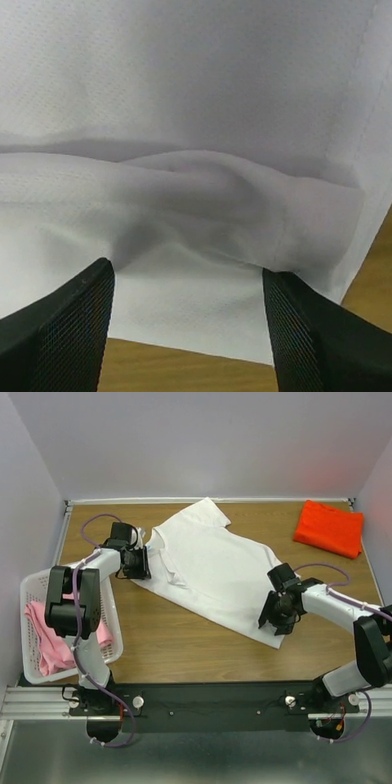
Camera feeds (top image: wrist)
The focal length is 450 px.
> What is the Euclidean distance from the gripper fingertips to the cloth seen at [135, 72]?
Roughly 6.8 cm
